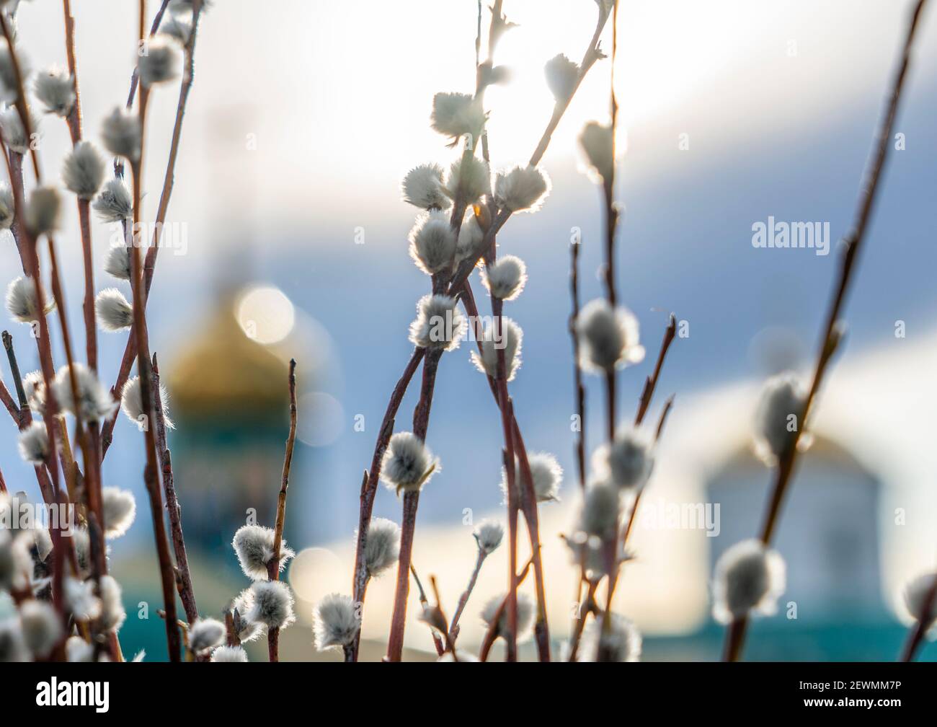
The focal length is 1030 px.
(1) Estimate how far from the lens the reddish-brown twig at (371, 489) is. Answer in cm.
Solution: Around 35.0 centimeters.
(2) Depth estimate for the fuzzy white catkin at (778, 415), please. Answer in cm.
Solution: Around 24.8 centimeters.
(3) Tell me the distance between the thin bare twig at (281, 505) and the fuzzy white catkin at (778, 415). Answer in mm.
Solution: Around 188 millimeters.
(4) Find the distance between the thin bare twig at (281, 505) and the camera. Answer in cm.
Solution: Around 36.7 centimeters.
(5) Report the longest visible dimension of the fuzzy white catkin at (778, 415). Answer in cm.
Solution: Around 2.3 centimeters.
